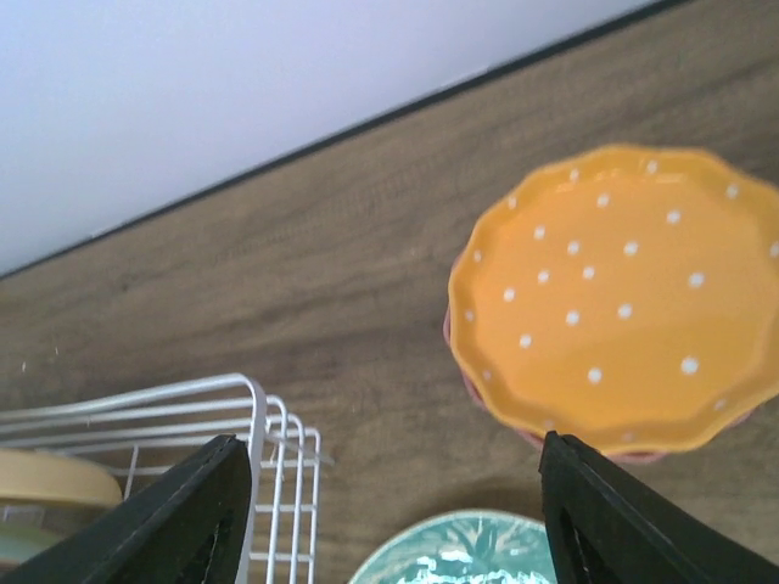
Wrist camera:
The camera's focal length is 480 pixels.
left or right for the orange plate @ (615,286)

Right.

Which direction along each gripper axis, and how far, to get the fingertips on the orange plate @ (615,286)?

Right 134 mm, down 47 mm and forward 191 mm.

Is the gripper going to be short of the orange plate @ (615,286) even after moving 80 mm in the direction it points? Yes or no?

Yes.

